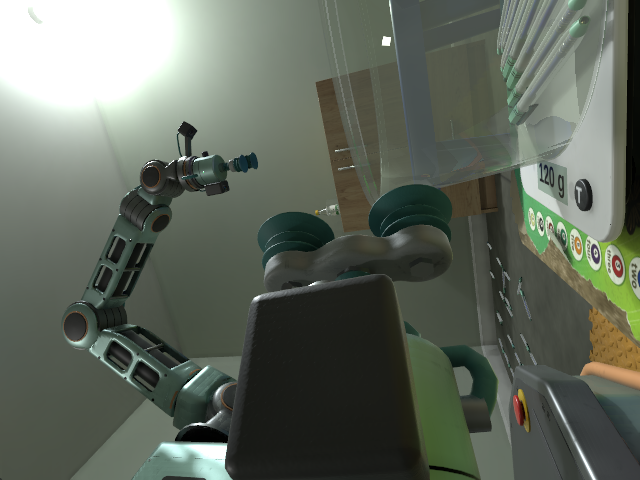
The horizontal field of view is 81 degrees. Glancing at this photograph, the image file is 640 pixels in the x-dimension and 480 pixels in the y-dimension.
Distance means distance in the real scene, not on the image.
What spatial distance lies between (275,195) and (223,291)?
0.912 meters

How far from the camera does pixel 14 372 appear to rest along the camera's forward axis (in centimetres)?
194.9

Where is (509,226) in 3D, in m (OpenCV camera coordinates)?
(0.848, -0.060, 1.669)

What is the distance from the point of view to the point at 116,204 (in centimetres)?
273.2

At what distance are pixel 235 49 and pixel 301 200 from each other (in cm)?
103.2

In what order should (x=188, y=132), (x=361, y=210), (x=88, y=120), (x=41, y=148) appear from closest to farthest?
(x=188, y=132) → (x=361, y=210) → (x=41, y=148) → (x=88, y=120)

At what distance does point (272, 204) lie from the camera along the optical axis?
8.550 feet

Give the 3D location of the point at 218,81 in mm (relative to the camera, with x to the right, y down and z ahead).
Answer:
(-662, -1033, 2430)

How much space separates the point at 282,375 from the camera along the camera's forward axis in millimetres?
67

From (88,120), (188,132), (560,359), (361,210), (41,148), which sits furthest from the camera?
(88,120)

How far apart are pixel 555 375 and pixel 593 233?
245mm

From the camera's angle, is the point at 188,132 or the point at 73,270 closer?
the point at 188,132

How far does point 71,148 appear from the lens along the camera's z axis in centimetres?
243.4

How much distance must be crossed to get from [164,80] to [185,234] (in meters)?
1.087

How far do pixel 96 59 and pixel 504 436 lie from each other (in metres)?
3.397

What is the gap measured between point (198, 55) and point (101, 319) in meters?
2.176

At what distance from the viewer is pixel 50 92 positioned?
2341 millimetres

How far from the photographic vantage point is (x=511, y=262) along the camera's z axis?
67.92 inches

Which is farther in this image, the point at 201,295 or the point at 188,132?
the point at 201,295

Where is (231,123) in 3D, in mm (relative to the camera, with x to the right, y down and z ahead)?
(-593, -780, 2496)

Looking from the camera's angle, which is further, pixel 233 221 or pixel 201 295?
pixel 201 295

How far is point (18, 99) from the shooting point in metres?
2.145

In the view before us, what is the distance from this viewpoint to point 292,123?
94.56 inches
